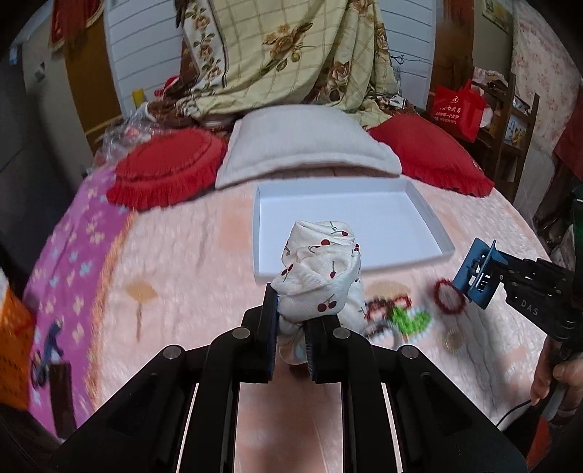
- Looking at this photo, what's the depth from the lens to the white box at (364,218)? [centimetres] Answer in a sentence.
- Looking through the camera, the white box at (364,218) is about 40.1 centimetres away.
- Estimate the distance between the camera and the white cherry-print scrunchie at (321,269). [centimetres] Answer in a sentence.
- From where the picture was taken, the white cherry-print scrunchie at (321,269) is about 10.1 centimetres away.
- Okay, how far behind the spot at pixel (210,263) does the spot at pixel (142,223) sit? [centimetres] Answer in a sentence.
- Behind the spot at pixel (210,263), at a greater camera distance, sits the spot at pixel (142,223), by 7.2 centimetres.
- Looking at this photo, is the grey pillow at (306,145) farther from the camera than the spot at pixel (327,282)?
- Yes.
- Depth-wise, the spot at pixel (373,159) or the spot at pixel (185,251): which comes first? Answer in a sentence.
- Of the spot at pixel (185,251) and the spot at pixel (373,159), the one nearer the lens is the spot at pixel (185,251).
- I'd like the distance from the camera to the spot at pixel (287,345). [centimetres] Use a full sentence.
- The camera's distance to the spot at pixel (287,345) comes out to 10.9 centimetres.
